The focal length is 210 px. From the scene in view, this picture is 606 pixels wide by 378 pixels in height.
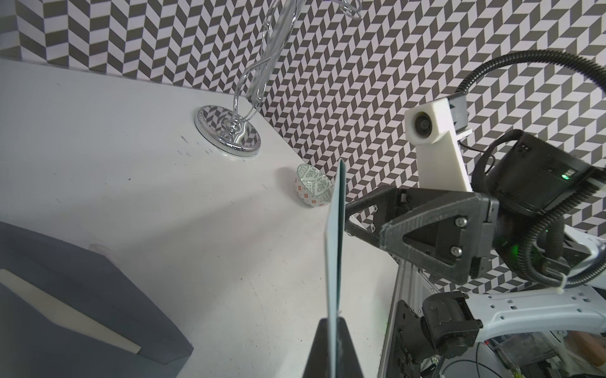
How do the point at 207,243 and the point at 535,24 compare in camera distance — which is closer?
the point at 207,243

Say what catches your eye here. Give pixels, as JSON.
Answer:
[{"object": "envelope", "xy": [336, 244]}]

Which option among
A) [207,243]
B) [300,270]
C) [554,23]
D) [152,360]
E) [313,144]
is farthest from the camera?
[313,144]

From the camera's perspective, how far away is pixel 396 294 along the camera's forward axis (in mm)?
529

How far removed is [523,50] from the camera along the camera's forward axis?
18.10 inches

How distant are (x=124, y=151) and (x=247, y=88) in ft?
1.544

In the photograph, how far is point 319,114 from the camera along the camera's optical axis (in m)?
0.686

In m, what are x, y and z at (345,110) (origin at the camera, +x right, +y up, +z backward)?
(0.076, 0.267, -0.649)

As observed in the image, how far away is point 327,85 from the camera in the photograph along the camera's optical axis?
2.133 feet

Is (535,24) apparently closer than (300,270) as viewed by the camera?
No

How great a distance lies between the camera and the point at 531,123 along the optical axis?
0.488 m

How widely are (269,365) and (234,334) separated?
58 mm

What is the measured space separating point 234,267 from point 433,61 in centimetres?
62.7

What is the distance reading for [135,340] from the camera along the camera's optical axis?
212mm

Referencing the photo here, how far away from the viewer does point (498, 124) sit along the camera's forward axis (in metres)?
0.512

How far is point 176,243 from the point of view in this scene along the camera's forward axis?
28.9 cm

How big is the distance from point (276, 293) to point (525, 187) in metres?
0.325

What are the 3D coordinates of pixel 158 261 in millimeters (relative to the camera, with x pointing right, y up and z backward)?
(-205, -69, -264)
